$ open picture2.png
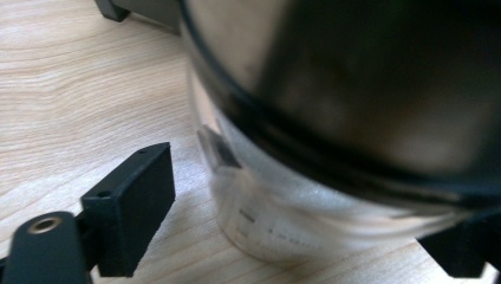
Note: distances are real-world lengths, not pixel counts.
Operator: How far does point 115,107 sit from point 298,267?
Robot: 131mm
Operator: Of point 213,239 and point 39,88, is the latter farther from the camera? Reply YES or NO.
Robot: YES
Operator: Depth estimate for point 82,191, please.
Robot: 124mm
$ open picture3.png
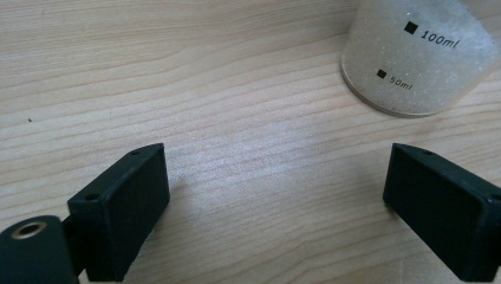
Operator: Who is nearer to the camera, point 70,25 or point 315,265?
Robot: Point 315,265
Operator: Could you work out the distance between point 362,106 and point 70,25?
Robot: 193mm
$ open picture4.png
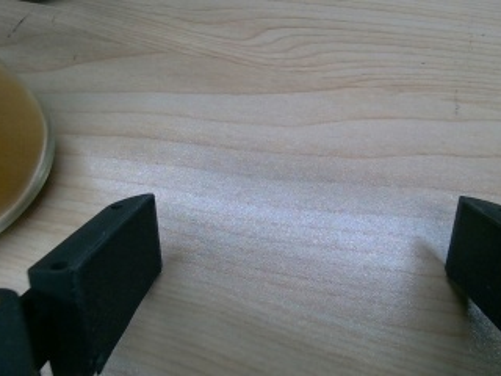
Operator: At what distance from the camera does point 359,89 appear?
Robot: 66mm
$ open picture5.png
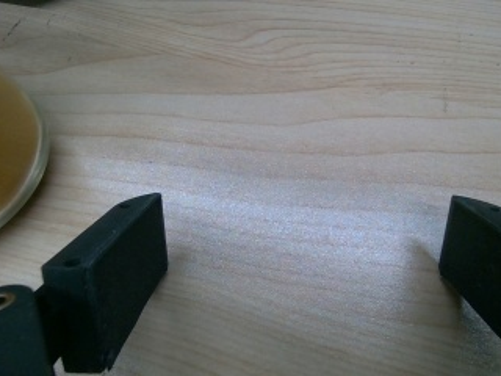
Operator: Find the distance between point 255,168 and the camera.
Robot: 62mm
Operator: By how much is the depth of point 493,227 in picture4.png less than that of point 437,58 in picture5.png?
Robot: 33mm
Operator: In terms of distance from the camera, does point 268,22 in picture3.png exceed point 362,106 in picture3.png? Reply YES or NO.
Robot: YES
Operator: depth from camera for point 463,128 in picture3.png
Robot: 128mm
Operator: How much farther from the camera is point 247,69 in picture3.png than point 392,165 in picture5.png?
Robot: 91mm
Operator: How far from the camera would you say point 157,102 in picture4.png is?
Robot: 70mm
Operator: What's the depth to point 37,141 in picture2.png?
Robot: 135mm
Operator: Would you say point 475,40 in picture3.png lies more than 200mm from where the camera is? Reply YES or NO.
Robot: NO
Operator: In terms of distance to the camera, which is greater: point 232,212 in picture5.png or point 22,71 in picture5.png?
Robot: Point 22,71 in picture5.png
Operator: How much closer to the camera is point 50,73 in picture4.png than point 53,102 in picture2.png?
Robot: 70mm
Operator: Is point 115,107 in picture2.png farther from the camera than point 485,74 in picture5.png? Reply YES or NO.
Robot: YES
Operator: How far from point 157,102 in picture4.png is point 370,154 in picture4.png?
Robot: 43mm
